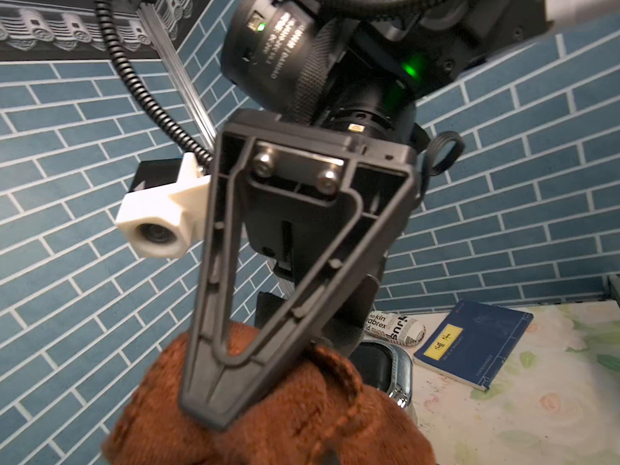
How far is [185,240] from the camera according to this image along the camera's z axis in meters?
0.132

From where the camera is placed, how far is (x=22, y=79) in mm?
501

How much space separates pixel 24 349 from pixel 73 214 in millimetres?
232

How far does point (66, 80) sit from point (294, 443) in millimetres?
779

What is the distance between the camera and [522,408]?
428 millimetres

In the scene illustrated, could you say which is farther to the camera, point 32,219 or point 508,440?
point 32,219

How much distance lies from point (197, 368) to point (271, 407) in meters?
0.024

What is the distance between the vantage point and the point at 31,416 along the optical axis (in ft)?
1.338

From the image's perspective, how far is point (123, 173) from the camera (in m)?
0.613

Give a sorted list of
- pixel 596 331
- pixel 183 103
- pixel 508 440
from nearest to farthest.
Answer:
pixel 508 440 < pixel 596 331 < pixel 183 103

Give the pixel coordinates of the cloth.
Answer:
(287, 413)

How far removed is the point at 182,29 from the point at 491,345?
979 millimetres

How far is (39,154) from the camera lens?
49.7cm

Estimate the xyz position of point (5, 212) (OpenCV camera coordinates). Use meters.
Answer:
(-0.511, -0.032, 0.439)

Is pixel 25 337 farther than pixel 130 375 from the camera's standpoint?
No

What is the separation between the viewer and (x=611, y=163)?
0.514 metres

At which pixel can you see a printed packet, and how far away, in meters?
(394, 330), 0.654 meters

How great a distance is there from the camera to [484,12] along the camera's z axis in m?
0.144

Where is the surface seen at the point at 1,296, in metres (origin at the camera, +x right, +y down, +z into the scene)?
(-0.494, 0.095, 0.413)
